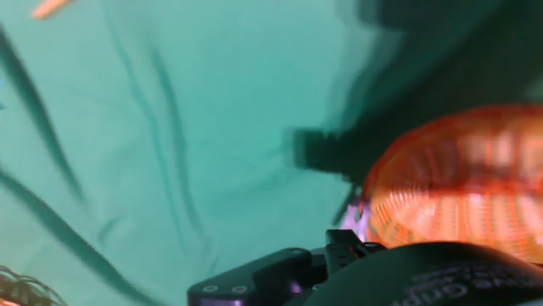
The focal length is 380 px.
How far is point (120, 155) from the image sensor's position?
340mm

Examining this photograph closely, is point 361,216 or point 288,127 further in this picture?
point 288,127

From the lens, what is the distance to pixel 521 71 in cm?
29.7

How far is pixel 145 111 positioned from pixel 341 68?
0.546ft

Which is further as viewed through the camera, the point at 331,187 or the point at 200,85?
the point at 331,187

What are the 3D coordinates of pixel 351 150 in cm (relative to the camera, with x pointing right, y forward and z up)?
(6.4, 32.6, 0.4)

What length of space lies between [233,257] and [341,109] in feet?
0.570

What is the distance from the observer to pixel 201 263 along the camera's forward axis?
373mm

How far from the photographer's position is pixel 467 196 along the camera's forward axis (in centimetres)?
32.5

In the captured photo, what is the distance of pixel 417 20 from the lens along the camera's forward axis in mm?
289

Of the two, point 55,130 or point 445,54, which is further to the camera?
point 55,130

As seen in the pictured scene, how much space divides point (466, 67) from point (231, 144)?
19.7 centimetres

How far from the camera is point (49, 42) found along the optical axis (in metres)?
0.309

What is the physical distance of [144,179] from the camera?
0.347 meters

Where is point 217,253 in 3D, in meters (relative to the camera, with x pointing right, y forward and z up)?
(-0.057, 0.368, -0.095)

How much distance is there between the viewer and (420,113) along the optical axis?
31.2 cm

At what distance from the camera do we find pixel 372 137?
1.054 feet

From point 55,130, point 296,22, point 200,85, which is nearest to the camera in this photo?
point 296,22

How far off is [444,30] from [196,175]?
233mm

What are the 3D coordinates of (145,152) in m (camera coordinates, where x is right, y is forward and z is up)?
(-0.115, 0.337, 0.002)

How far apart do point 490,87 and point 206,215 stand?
263mm

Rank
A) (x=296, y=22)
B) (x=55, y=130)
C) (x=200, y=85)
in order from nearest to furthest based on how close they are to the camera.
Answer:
(x=296, y=22) → (x=200, y=85) → (x=55, y=130)
